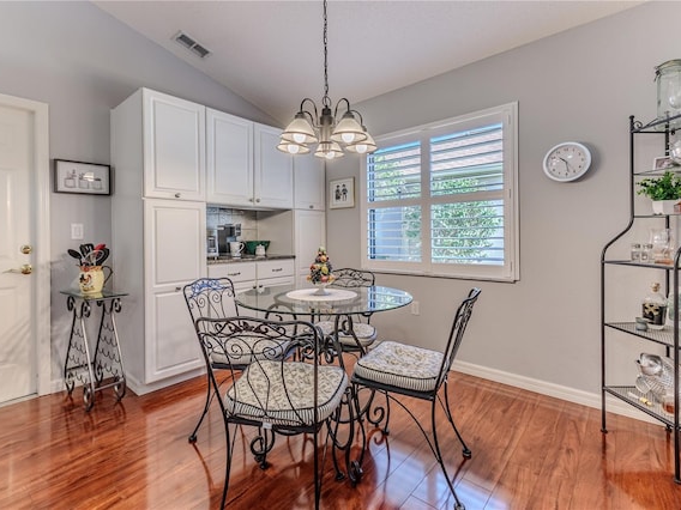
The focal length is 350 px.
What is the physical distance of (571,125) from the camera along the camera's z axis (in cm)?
243

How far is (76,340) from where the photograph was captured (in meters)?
2.67

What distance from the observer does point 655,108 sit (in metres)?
2.16

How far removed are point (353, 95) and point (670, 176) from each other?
254 cm

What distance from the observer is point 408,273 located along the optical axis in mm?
3256

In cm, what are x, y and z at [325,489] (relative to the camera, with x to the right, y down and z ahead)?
(-7, 107, 161)

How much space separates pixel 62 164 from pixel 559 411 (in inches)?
152

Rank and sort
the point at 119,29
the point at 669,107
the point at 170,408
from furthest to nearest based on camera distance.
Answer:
the point at 119,29 > the point at 170,408 > the point at 669,107

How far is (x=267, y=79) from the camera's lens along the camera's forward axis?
331cm

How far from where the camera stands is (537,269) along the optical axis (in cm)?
261

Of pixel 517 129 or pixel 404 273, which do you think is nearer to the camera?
pixel 517 129

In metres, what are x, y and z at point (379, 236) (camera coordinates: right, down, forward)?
(0.38, -0.18, 3.51)

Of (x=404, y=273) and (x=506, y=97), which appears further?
(x=404, y=273)

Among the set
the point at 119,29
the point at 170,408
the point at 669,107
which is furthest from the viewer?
the point at 119,29

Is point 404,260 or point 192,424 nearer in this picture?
point 192,424

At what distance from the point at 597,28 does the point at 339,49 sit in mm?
1750

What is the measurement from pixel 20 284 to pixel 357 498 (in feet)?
8.82

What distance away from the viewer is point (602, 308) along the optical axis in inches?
85.0

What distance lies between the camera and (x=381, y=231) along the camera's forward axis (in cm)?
349

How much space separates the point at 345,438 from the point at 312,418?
764mm

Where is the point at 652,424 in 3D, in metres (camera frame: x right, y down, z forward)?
(1.87, 1.02, 2.18)

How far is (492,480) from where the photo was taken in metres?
1.68

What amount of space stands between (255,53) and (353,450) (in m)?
3.08
